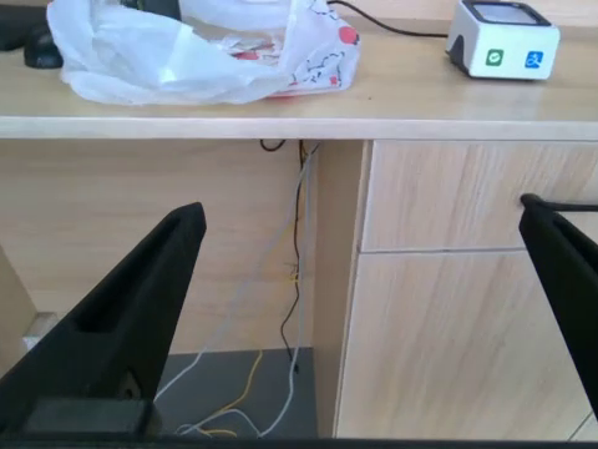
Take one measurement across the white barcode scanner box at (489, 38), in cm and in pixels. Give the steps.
Real span ≈ 12.3 cm
Edge pixels: (449, 37), (559, 42)
Span in the image = sqrt((559 - 449)^2 + (42 - 37)^2) = 110 px
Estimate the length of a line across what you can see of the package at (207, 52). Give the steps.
Real span ≈ 28.0 cm
Edge pixels: (61, 52), (359, 52)
Span in the image = 359 - 61 = 298 px
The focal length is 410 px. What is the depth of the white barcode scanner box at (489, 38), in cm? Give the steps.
Distance = focal length * real span / span in the image = 410 * 12.3 / 110 = 45.8 cm
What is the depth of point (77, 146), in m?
0.812
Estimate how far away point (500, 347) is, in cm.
57.8
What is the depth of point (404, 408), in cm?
64.8
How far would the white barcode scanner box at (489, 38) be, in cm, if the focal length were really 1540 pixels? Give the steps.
Distance = focal length * real span / span in the image = 1540 * 12.3 / 110 = 172.2 cm
